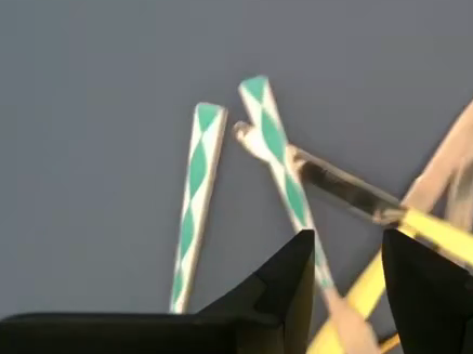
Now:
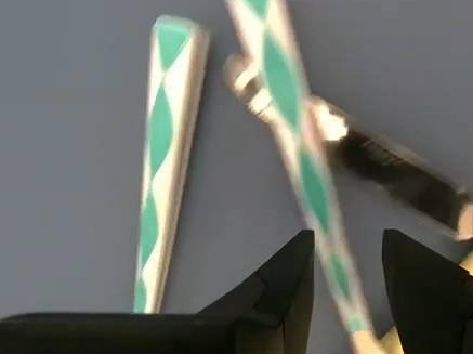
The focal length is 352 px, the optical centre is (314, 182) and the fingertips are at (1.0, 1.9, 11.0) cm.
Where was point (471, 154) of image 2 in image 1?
[383, 173]
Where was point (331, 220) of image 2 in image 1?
[306, 219]
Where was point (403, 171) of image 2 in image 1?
[345, 186]
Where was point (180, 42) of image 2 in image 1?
[212, 116]
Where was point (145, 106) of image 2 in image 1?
[187, 153]
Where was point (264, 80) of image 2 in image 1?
[261, 137]
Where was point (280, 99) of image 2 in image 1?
[271, 147]
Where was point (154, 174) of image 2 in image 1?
[192, 196]
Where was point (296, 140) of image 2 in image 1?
[281, 170]
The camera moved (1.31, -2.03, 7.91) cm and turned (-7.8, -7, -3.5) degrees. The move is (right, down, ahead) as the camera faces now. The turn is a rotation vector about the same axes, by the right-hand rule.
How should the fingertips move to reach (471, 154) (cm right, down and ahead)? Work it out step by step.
Same point in image 1: (383, 173)
Lens distortion: small
With the camera's turn undone = (383, 173) rotated by (7.8, 7, 3.5) degrees = (432, 129)
Disparity in x = 432 - 471 = -39 px
Pixels from centre = 432 - 314 = 118 px
Depth = (focal length · move right - pixels from centre · move ahead) / disparity = (352 · 1.31 - 118 · 7.91) / (-39) = (461.12 - 933.38) / (-39) = -472.26 / (-39) = 12.1 cm
Right of the camera = (x - centre x) · depth / focal length = (471 - 314) · 12.1 / 352 = 5.4 cm
Down from the camera = (y - centre y) · depth / focal length = (154 - 182) · 12.1 / 352 = -1.0 cm
Offset = (right, down, depth) - fingertips = (5.4, -1.0, 12.1) - (1.0, 1.9, 11.0) = (4.4, -2.9, 1.1) cm
Between the fingers? no
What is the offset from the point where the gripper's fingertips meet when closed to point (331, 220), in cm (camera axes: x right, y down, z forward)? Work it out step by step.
Same point in image 1: (306, 219)
Lens distortion: small
With the camera's turn undone = (306, 219) rotated by (7.8, 7, 3.5) degrees = (348, 172)
Disparity in y = 172 - 220 = -48 px
Pixels from centre = 172 - 182 = -10 px
Depth = (focal length · move down - pixels from centre · move ahead) / disparity = (352 · (-2.03) - (-10) · 7.91) / (-48) = (-714.56 - (-79.1)) / (-48) = -635.46 / (-48) = 13.2 cm
Right of the camera = (x - centre x) · depth / focal length = (331 - 314) · 13.2 / 352 = 0.6 cm
Down from the camera = (y - centre y) · depth / focal length = (220 - 182) · 13.2 / 352 = 1.4 cm
Offset = (right, down, depth) - fingertips = (0.6, 1.4, 13.2) - (1.0, 1.9, 11.0) = (-0.4, -0.5, 2.2) cm
Between the fingers? no
